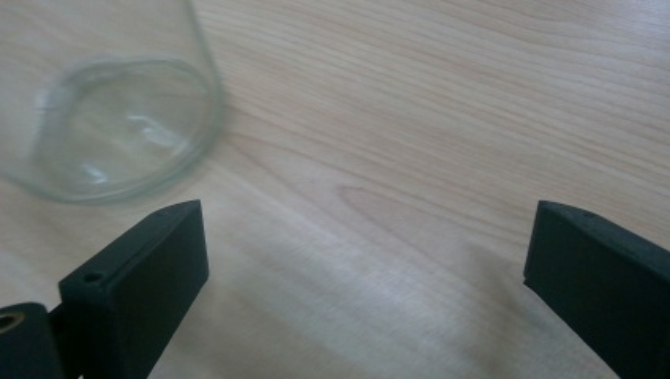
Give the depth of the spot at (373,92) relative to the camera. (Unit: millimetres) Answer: Around 145 mm.
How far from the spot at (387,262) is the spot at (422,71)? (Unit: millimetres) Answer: Around 87 mm.
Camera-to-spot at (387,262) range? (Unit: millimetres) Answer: Around 112 mm.
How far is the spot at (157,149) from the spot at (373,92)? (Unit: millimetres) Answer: Around 90 mm.
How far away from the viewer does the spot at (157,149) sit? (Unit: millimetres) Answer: Around 133 mm.
